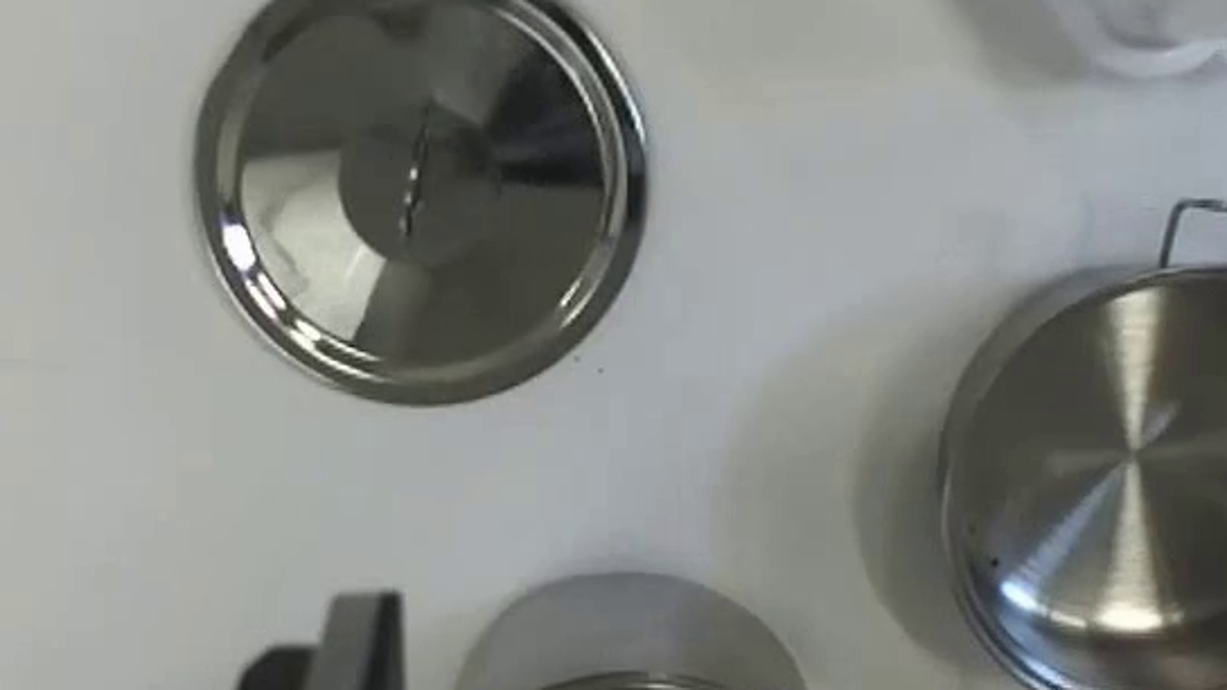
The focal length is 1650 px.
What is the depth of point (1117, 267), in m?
0.36
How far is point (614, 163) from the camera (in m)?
0.37
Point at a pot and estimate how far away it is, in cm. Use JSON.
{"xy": [1194, 452], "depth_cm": 36.5}
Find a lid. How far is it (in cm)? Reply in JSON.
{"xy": [420, 143], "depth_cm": 36.5}
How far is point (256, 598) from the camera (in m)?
0.40
